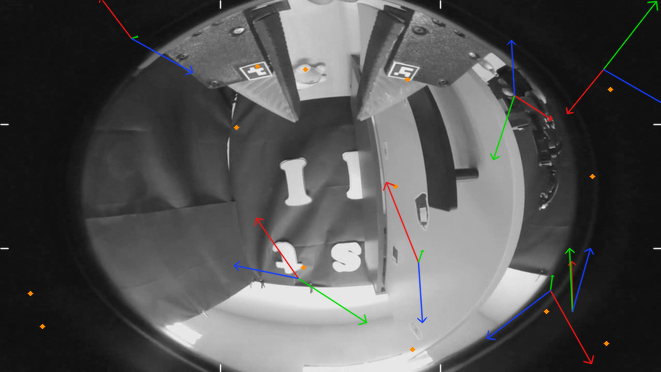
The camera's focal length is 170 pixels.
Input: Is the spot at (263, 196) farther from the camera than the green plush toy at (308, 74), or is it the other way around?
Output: The spot at (263, 196) is the more distant one.
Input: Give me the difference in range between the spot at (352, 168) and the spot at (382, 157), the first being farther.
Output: It's 45.2 cm deeper.
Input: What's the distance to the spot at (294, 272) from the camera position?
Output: Its depth is about 94.0 cm.
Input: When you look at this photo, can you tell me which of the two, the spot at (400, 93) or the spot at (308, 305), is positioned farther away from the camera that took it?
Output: The spot at (308, 305) sits farther back.
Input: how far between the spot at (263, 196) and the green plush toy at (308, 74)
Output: About 78.0 cm apart.
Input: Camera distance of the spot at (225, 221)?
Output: The camera is 83.4 cm from the spot at (225, 221).
